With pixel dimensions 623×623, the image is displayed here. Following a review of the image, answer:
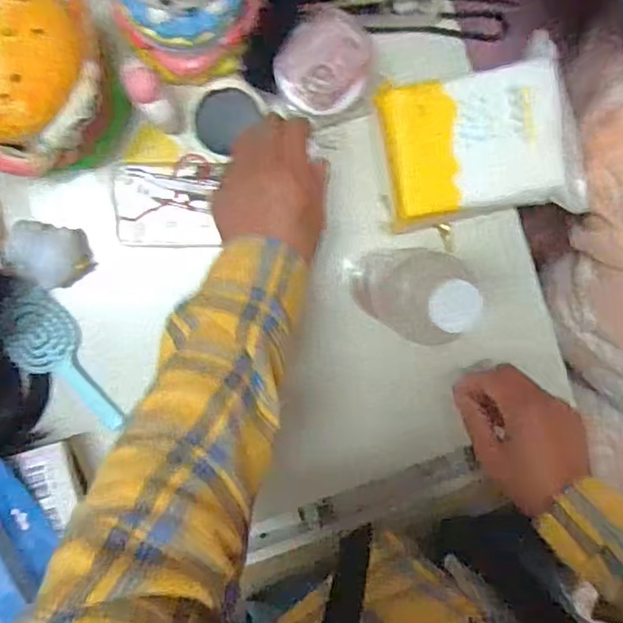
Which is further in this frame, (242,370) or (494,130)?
(494,130)

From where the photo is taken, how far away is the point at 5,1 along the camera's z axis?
15.47 inches

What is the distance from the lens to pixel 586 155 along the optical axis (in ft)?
1.797

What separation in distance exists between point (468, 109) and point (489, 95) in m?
0.020

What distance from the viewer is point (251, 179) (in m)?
0.448

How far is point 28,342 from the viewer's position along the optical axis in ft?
1.777

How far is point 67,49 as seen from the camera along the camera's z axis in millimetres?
414

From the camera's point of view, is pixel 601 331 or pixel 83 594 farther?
pixel 601 331

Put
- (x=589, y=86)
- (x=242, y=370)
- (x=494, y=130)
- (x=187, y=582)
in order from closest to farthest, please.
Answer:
(x=187, y=582)
(x=242, y=370)
(x=494, y=130)
(x=589, y=86)

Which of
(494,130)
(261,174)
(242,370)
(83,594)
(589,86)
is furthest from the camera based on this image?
(589,86)

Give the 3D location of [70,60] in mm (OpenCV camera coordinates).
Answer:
(-166, -172, 415)

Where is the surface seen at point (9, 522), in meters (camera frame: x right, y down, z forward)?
(-0.256, 0.179, 0.495)

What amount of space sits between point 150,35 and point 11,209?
0.212 meters

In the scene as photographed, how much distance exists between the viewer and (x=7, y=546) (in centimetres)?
49.1

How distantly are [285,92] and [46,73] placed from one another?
194mm

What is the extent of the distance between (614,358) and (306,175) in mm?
338

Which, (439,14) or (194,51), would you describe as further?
(439,14)

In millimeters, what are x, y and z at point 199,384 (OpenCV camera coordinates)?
(-70, 45, 373)

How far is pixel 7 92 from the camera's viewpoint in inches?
15.61

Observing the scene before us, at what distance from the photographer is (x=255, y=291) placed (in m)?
0.406

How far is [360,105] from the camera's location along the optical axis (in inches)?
21.29

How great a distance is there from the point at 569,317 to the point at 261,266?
32.7 cm

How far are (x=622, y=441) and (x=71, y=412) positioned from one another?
1.919 feet
